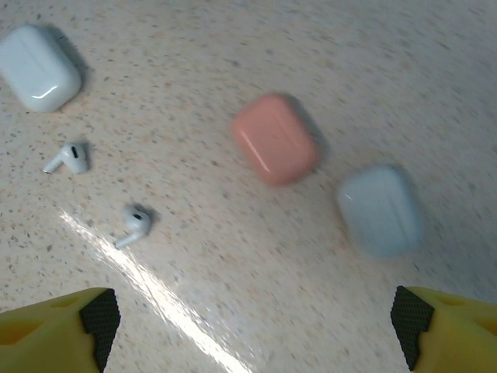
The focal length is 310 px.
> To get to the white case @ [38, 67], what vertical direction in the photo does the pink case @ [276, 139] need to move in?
up
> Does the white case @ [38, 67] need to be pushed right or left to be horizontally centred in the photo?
right
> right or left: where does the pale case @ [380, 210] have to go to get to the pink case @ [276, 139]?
left
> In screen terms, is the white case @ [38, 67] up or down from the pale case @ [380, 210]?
up
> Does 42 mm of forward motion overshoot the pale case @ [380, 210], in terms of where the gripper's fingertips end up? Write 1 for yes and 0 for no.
0
